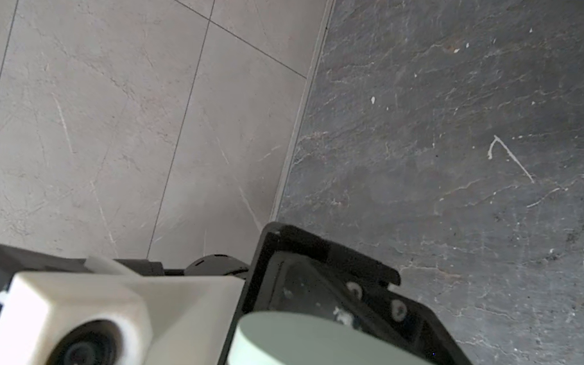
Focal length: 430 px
The camera is separated from point (506, 104) by 19.3 inches.
The actual distance between point (298, 265) and point (77, 141) is close to 23.2 inches.
Point (390, 222) has a depth from the camera of 22.4 inches.
distance from point (506, 104) to point (565, 84) is roughly 2.3 inches
